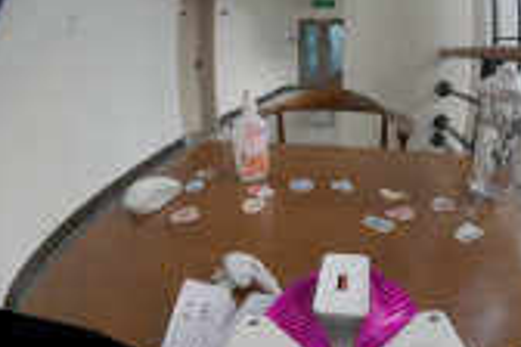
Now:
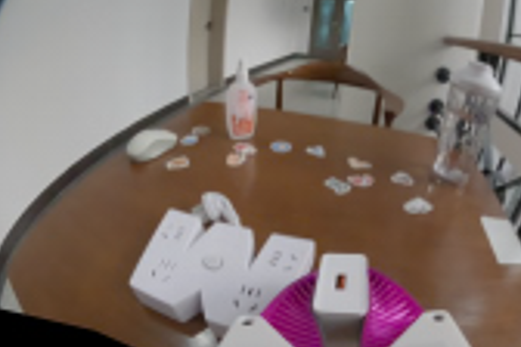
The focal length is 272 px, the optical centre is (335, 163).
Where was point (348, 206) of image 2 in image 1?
[397, 245]
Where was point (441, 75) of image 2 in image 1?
[442, 89]
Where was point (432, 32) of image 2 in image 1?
[427, 46]
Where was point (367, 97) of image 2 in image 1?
[372, 121]
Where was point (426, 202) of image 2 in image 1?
[475, 227]
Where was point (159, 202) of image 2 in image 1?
[171, 264]
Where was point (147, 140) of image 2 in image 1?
[146, 190]
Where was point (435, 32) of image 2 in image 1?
[430, 46]
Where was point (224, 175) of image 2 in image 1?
[243, 224]
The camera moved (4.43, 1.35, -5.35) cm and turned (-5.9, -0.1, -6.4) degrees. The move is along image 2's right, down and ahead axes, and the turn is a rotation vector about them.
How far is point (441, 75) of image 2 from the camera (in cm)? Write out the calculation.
In image 1: (442, 89)
Lens distortion: too large to triangulate
Depth by eye ≈ 133.1 cm
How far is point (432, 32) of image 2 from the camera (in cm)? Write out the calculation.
In image 1: (427, 46)
Lens distortion: too large to triangulate
Depth by eye ≈ 125.8 cm
